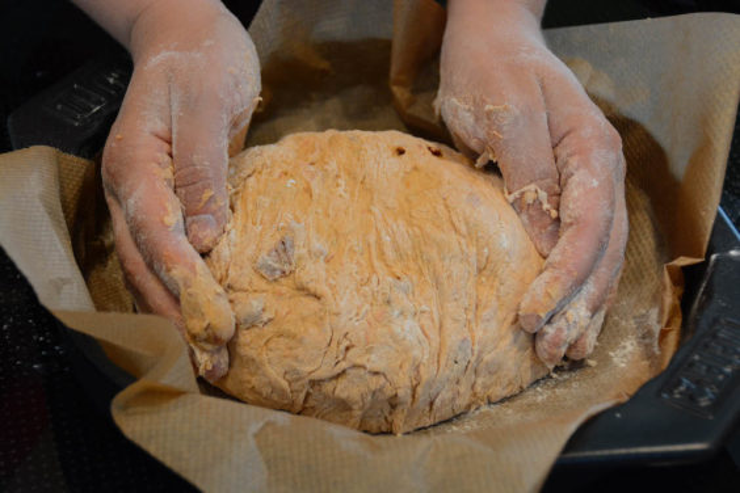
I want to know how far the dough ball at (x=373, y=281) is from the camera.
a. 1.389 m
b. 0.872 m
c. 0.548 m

c

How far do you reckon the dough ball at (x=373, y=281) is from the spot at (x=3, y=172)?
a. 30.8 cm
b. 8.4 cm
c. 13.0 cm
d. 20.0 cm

d

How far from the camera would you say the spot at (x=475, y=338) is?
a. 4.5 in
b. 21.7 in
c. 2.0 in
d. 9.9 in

b

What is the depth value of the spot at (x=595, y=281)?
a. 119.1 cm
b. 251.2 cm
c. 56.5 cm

c

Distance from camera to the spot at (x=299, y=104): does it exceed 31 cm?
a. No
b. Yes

b

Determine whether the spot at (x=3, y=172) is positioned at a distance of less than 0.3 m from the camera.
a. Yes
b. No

b

